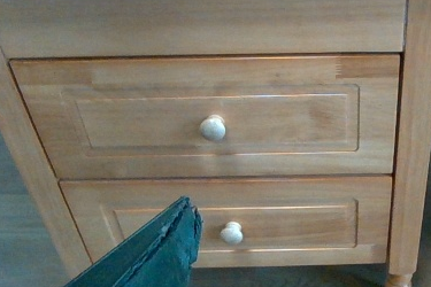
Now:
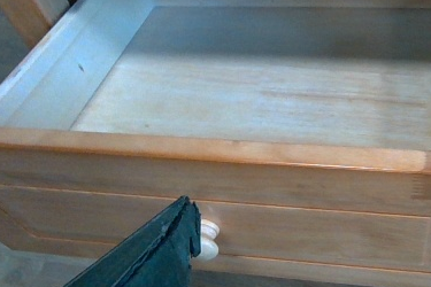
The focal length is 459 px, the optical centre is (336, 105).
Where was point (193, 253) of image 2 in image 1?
on the gripper
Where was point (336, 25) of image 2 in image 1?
hidden
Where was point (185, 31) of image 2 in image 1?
hidden
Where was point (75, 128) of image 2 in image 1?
hidden
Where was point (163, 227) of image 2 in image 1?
on the gripper
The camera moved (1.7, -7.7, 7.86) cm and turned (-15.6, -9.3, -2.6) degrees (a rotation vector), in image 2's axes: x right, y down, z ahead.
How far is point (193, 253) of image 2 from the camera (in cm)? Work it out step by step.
Match in image 1: it moves with the camera, so can't triangulate
Estimated depth ≈ 9.8 cm
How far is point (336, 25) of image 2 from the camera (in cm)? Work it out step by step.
Match in image 1: hidden, so can't triangulate
Estimated depth ≈ 47.3 cm
